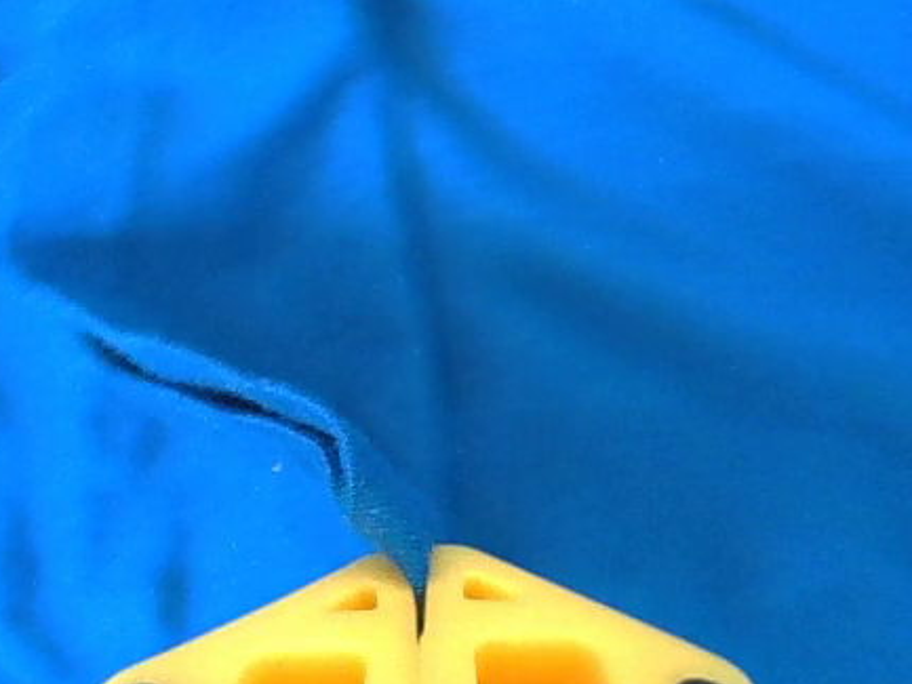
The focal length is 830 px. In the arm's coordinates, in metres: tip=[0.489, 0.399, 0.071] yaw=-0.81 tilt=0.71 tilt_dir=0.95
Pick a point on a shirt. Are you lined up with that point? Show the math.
Shirt: pixel (681, 198)
Spot straight below the gripper: (457, 566)
Gap right in the image: about 0.040 m
Gap up in the image: about 0.058 m
Image right, in the arm's axes = (cos(yaw), sin(yaw)) = (cos(-0.81), sin(-0.81)) = (0.689, -0.724)
Image up, in the arm's axes = (-sin(yaw), cos(yaw)) = (0.724, 0.689)
Move = gap right * image right + gap up * image up = 0.040 * (0.689, -0.724) + 0.058 * (0.724, 0.689) = (0.070, 0.011) m
New position = tip + move = (0.489, 0.399) + (0.070, 0.011) = (0.559, 0.410) m
Distance to move = sqrt(0.070^2 + 0.011^2) = 0.071 m
Lined up (within 0.02 m)? 0.071 >= 0.02, so no
